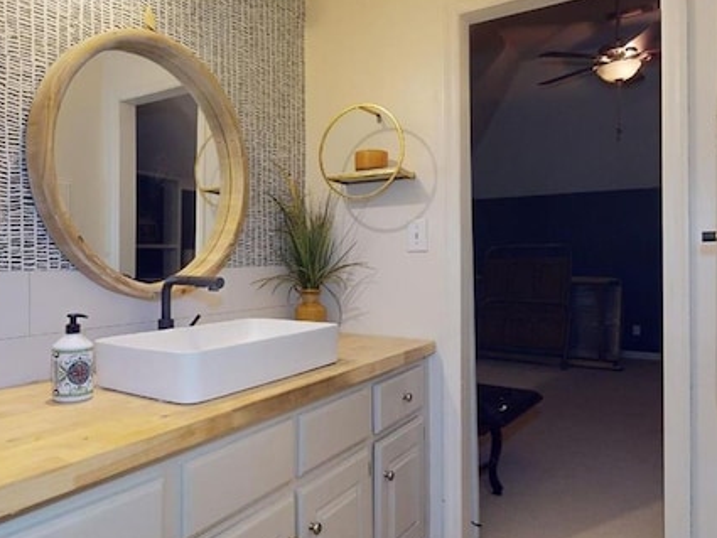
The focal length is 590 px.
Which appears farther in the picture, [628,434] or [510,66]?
[510,66]

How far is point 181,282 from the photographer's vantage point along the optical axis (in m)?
1.70

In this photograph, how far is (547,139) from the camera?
6809 millimetres

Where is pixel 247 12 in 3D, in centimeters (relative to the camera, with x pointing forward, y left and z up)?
(211, 41, 94)

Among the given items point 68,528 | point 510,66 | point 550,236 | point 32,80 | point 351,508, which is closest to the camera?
point 68,528

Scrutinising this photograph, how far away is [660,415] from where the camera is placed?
445cm

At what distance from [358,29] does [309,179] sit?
0.62 m

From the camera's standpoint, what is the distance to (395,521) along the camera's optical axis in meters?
1.92

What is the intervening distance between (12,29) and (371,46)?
133 centimetres

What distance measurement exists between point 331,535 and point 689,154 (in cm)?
150

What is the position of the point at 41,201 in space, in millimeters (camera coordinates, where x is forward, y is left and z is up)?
(1404, 794, 169)

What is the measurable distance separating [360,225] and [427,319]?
0.46m

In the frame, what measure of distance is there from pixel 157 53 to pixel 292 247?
86 cm

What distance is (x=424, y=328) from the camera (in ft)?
7.22

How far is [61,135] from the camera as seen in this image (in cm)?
147

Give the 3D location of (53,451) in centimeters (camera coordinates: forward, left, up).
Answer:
(91, 49, -29)

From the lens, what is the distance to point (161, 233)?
5.85ft

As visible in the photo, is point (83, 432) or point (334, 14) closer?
point (83, 432)

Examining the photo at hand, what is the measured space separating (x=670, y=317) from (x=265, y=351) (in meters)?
1.25

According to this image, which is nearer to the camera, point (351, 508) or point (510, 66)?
point (351, 508)

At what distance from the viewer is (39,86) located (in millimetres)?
1419

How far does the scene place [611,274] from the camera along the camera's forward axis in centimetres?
692

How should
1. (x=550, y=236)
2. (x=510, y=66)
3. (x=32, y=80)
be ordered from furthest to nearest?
(x=550, y=236) → (x=510, y=66) → (x=32, y=80)
